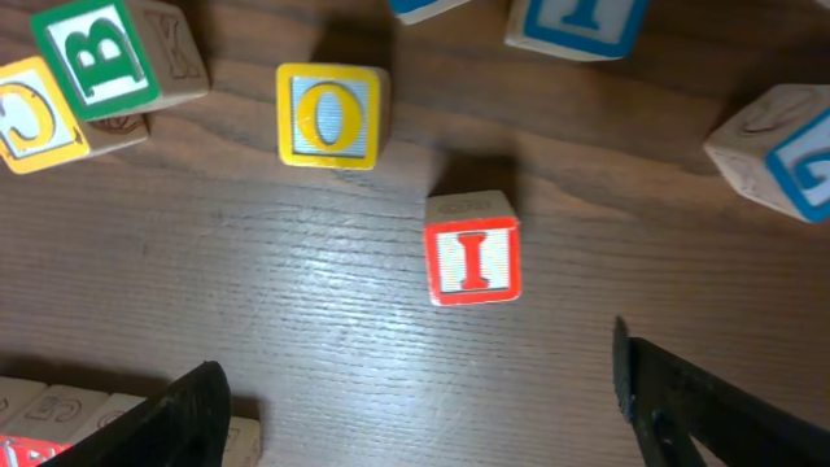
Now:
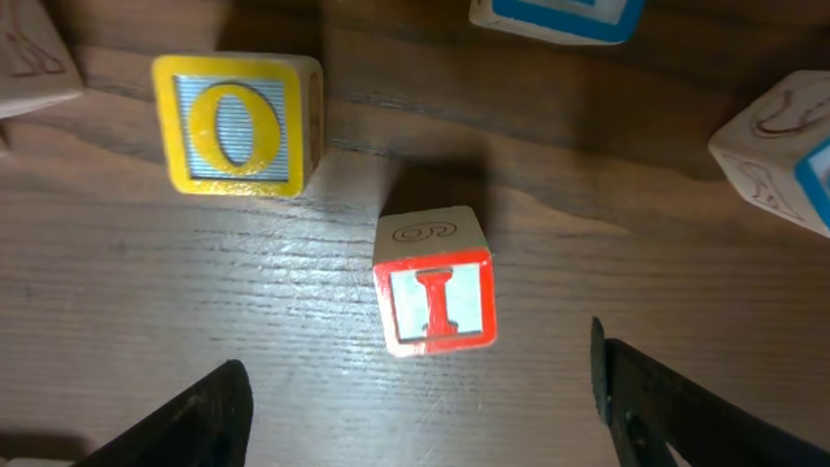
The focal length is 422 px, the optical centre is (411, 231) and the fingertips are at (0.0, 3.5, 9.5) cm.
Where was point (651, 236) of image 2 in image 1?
[656, 223]
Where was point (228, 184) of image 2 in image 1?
[320, 159]
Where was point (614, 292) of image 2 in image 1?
[623, 272]
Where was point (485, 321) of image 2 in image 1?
[511, 278]
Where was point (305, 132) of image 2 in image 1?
[380, 122]
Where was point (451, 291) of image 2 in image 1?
[485, 252]
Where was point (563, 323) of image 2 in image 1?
[578, 298]
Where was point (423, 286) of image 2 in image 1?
[461, 246]
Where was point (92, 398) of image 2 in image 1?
[181, 345]
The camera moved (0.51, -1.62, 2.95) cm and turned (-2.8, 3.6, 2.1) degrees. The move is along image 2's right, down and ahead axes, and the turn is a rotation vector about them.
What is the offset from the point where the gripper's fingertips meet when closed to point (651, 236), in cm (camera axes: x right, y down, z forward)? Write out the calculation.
Same point in image 1: (656, 223)
Lens distortion: small
Corrected for the turn = (656, 223) rotated by (2.8, -3.6, -2.1) degrees = (622, 195)
Disparity in y = 195 − 236 = -41 px
Pixels from centre = 195 − 231 = -36 px
Depth = (focal length × move down − pixels from centre × move ahead) ÷ disparity = (422 × (-1.62) − (-36) × 2.95) ÷ (-41) = (-683.64 − (-106.2)) ÷ (-41) = -577.44 ÷ (-41) = 14.1 cm
Right of the camera = (x − centre x) × depth ÷ focal length = (651 − 411) × 14.1 ÷ 422 = 8.0 cm
Down from the camera = (y − centre y) × depth ÷ focal length = (236 − 231) × 14.1 ÷ 422 = 0.2 cm
From the fingertips = (right, down, depth) − fingertips = (8.0, 0.2, 14.1) − (0.0, 3.5, 9.5) = (8.0, -3.3, 4.6) cm
Would the fingertips close on that exact spot? no
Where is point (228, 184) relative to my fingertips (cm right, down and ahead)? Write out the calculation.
Same point in image 1: (320, 159)
Lens distortion: small
Corrected for the turn = (320, 159) rotated by (2.8, -3.6, -2.1) degrees = (288, 140)
Disparity in x = 288 − 228 = 60 px
Pixels from centre = 288 − 411 = -123 px
Depth = (focal length × move right − pixels from centre × move ahead) ÷ disparity = (422 × 0.51 − (-123) × 2.95) ÷ 60 = (215.22 − (-362.85)) ÷ 60 = 578.07 ÷ 60 = 9.6 cm
Right of the camera = (x − centre x) × depth ÷ focal length = (228 − 411) × 9.6 ÷ 422 = -4.2 cm
Down from the camera = (y − centre y) × depth ÷ focal length = (184 − 231) × 9.6 ÷ 422 = -1.1 cm
From the fingertips = (right, down, depth) − fingertips = (-4.2, -1.1, 9.6) − (0.0, 3.5, 9.5) = (-4.2, -4.6, 0.1) cm
Would the fingertips close on that exact spot? no
